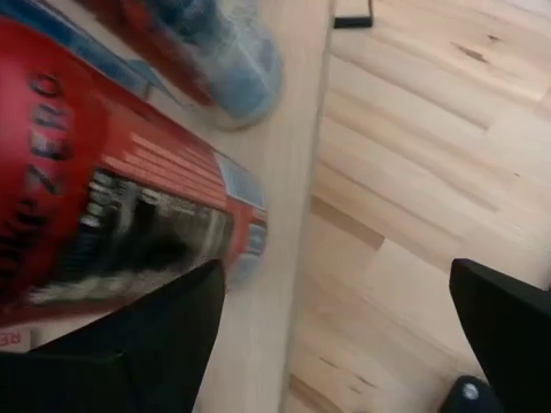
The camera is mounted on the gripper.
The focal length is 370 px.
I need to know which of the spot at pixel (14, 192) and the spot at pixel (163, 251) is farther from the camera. spot at pixel (163, 251)
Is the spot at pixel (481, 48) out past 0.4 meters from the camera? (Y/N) N.
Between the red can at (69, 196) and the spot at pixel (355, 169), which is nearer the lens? red can at (69, 196)
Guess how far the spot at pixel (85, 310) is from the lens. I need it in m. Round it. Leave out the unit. 0.09
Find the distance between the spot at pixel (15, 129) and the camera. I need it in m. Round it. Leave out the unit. 0.07
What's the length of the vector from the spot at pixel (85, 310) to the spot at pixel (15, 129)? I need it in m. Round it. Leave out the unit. 0.05
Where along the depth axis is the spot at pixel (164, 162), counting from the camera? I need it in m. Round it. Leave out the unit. 0.10
